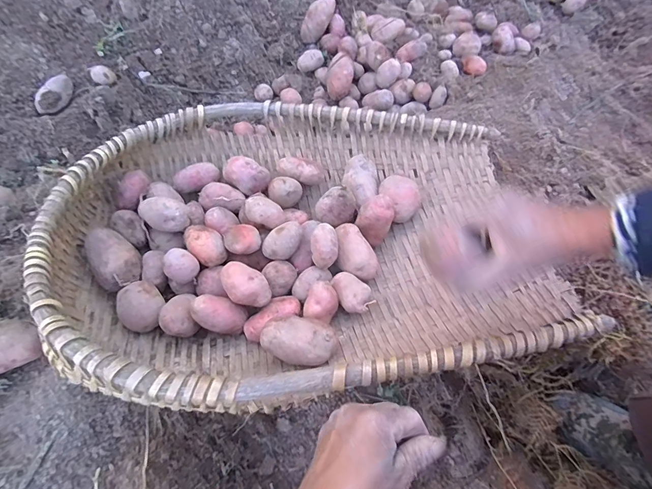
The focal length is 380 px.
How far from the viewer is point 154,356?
1.549ft

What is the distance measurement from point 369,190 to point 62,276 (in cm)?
41.3

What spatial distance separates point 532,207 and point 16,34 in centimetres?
96.8

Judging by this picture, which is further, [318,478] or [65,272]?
[65,272]

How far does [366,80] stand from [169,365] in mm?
669

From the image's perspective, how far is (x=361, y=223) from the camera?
527 millimetres

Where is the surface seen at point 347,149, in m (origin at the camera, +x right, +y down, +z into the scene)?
(0.034, -0.151, 0.608)

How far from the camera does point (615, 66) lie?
0.810 metres

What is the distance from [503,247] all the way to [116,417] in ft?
1.657

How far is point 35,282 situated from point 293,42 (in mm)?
734

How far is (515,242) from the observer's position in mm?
290

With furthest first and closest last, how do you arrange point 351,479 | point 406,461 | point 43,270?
1. point 43,270
2. point 406,461
3. point 351,479

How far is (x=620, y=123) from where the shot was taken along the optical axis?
0.700 metres

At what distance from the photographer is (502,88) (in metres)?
0.771

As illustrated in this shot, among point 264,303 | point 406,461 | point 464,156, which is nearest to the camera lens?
point 406,461

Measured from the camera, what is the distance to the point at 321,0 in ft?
2.727

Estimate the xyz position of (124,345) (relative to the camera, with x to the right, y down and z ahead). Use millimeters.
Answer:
(-249, 126, 473)

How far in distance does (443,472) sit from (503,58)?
807 millimetres

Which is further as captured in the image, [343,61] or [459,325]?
[343,61]

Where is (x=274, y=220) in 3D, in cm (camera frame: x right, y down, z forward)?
(-7.1, -3.3, 52.6)

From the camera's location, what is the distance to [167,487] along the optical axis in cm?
44.0

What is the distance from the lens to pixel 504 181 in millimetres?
599

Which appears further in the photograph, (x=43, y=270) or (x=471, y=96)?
(x=471, y=96)
